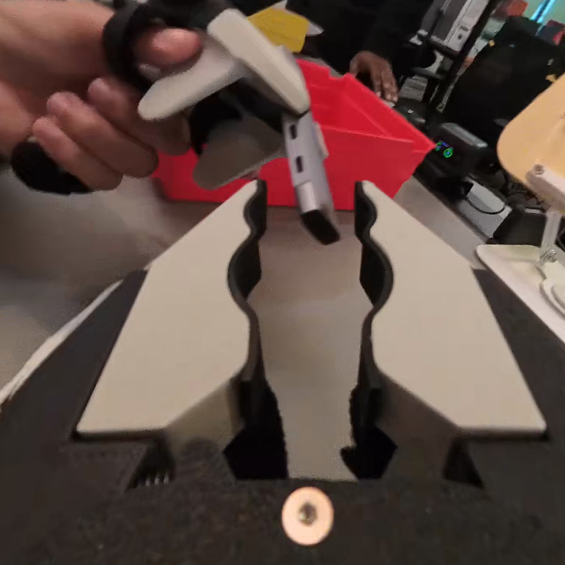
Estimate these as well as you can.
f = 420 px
Please give distance of the surface at x=529, y=339 from the surface at x=30, y=242.
Answer: 314 millimetres
In this picture, how far from the camera is the hub near x=310, y=176?
Answer: 149 millimetres
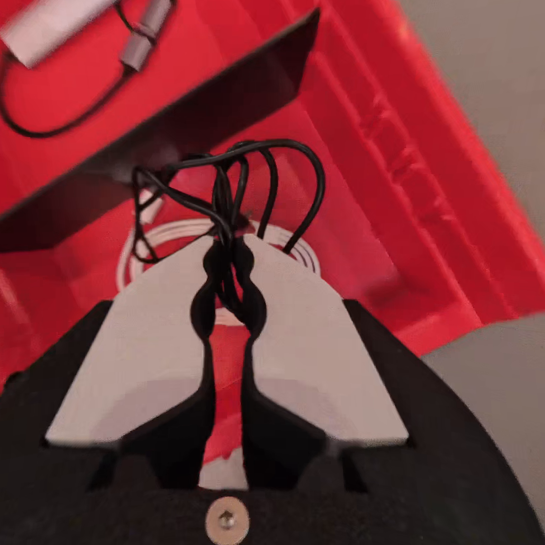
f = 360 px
Please give distance of the surface at x=313, y=9 from the black divider near x=156, y=135.
Answer: 81 millimetres
In this picture, how far from the camera is the red bin near x=386, y=116?
Answer: 148 millimetres
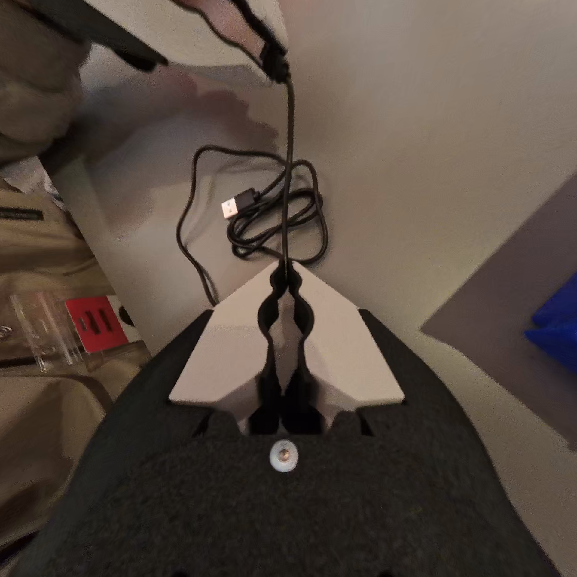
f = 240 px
Please give distance of the red card near x=93, y=321 from the surface at x=291, y=392.
Answer: 190 millimetres
In this picture, how far from the camera is the coil near x=274, y=224?
Answer: 175 millimetres
